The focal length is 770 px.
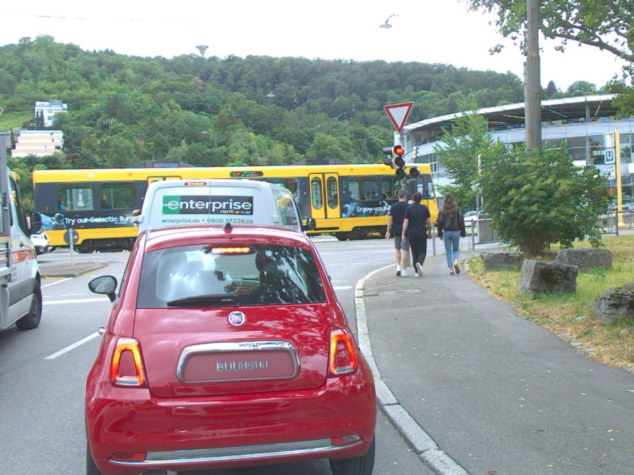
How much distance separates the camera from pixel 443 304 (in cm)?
1166

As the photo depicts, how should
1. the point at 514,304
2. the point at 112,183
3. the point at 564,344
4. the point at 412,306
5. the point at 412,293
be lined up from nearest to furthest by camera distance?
the point at 564,344, the point at 514,304, the point at 412,306, the point at 412,293, the point at 112,183

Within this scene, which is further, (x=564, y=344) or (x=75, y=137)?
(x=75, y=137)

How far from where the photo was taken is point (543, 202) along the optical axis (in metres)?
17.8

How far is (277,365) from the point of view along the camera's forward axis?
13.5 feet

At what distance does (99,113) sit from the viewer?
1466 inches

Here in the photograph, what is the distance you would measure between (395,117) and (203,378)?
643 inches

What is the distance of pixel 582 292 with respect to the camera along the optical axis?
1116 cm

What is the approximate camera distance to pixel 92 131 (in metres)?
34.8

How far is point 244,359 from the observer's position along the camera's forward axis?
4.01m

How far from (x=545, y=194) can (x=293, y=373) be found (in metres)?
14.5

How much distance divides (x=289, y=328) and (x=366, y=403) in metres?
0.56

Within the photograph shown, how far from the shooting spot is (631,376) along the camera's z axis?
22.0 feet

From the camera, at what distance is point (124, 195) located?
35.5 meters

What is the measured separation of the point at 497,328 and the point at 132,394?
20.6 feet

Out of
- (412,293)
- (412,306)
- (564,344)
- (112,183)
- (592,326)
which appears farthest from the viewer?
(112,183)

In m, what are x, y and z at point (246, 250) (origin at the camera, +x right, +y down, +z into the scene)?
(-0.42, 0.07, 4.55)

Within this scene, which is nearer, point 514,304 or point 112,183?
point 514,304

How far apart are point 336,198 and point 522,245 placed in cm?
1760

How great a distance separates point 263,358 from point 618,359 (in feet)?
15.1

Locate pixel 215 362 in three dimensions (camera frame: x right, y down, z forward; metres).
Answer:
(-0.53, 0.63, 4.08)

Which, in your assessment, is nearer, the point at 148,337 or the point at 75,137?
the point at 148,337

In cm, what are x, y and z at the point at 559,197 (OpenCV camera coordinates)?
(559, -88, 1745)
